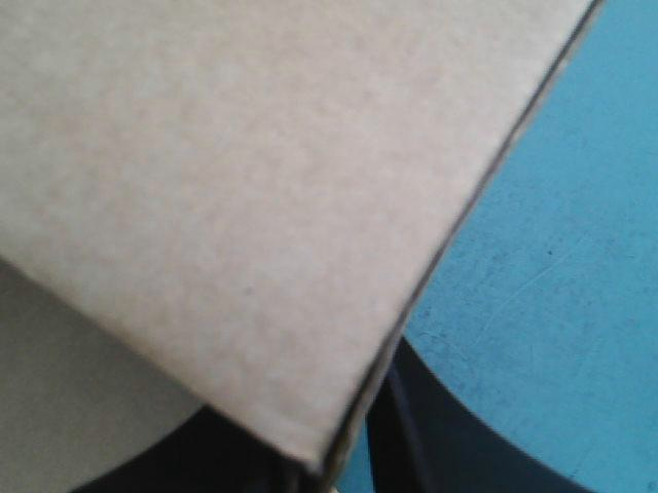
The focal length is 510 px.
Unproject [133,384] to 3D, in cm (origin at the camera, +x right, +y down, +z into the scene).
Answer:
(-8.8, 7.3, 23.0)

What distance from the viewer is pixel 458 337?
252mm

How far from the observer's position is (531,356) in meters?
0.252

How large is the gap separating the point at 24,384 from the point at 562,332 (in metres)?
0.256

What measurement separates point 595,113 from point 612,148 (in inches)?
0.91

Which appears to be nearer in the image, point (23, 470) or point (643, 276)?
point (23, 470)

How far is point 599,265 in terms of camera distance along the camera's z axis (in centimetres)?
26.9

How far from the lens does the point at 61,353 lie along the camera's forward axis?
9.16 inches

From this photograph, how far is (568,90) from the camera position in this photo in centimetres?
30.4

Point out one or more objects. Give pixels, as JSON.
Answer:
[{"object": "board", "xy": [227, 185]}]

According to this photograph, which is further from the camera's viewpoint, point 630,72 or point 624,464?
point 630,72

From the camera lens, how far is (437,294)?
25.9 centimetres

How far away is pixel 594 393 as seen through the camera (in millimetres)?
248

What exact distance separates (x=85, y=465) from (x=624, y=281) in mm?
274

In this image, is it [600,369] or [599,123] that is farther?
[599,123]

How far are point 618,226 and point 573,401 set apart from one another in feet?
0.319

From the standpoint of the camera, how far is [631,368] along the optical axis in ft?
0.830

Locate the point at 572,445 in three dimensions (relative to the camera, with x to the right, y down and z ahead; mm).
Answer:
(114, 104, 239)
